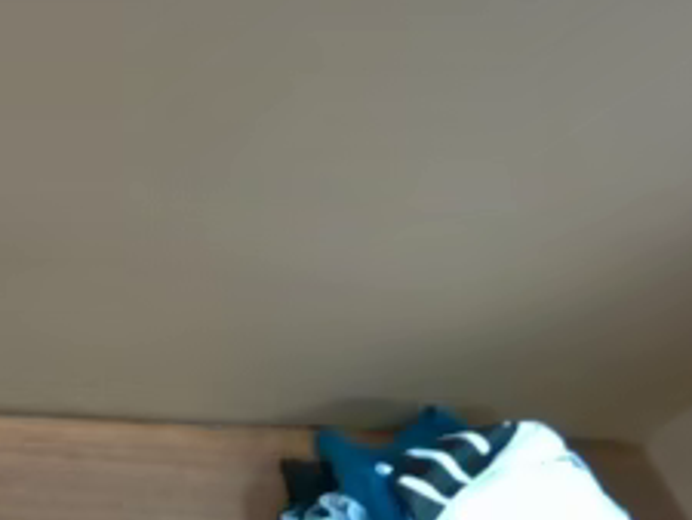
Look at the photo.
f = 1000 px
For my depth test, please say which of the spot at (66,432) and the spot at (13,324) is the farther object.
The spot at (66,432)
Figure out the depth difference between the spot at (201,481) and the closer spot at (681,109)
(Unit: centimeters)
12.1 cm
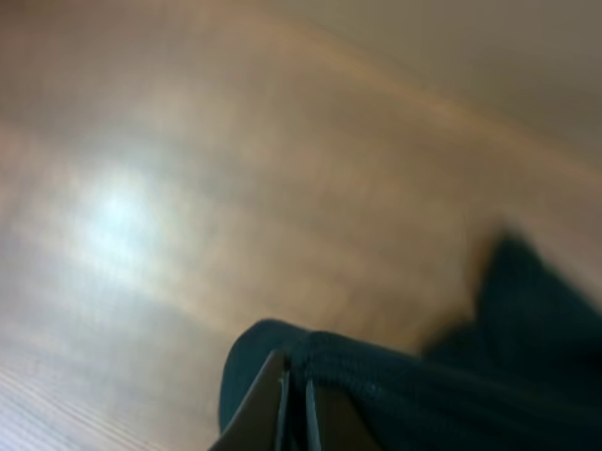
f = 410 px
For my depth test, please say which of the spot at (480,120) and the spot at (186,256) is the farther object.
The spot at (480,120)
